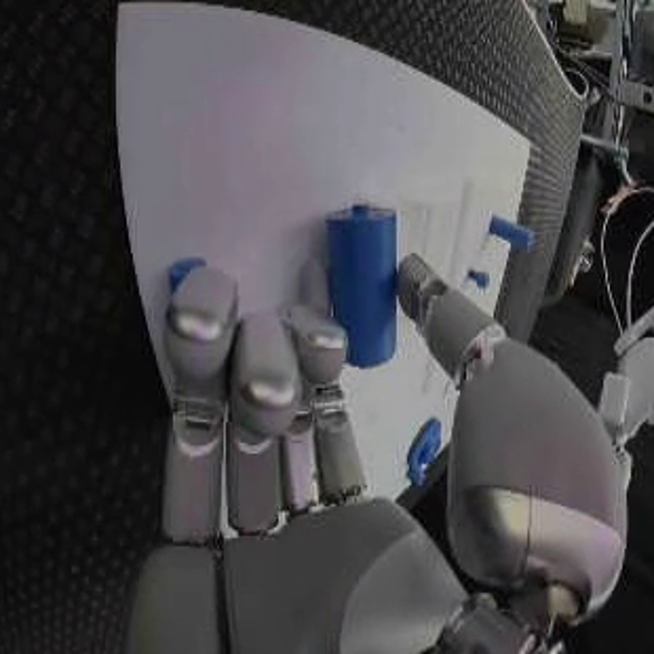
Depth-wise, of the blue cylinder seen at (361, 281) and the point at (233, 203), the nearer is the point at (233, 203).
